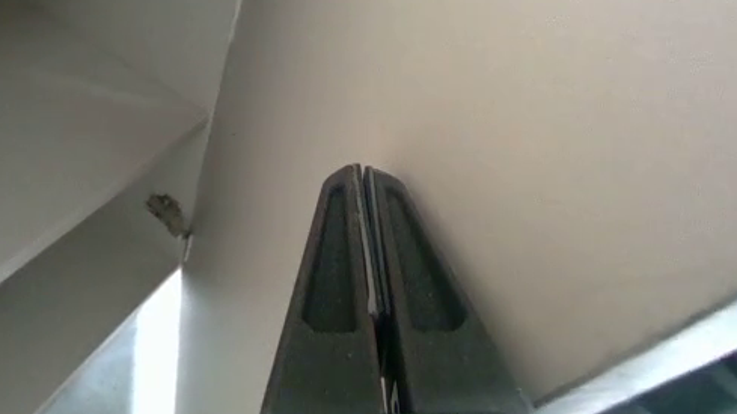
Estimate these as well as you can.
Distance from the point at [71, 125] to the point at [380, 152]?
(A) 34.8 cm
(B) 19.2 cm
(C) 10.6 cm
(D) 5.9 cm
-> (A) 34.8 cm
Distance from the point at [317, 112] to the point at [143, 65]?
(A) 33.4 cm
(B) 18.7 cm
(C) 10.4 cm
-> (A) 33.4 cm
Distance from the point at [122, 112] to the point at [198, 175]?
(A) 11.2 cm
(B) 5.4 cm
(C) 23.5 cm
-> (A) 11.2 cm
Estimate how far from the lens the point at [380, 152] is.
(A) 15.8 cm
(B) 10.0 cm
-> (A) 15.8 cm
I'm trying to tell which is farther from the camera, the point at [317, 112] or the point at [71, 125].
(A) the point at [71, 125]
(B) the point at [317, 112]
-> (A) the point at [71, 125]
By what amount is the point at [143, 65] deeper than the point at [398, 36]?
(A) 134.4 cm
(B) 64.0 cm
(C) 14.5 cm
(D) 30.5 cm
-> (D) 30.5 cm
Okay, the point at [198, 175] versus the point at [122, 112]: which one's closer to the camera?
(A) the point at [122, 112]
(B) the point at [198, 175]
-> (A) the point at [122, 112]
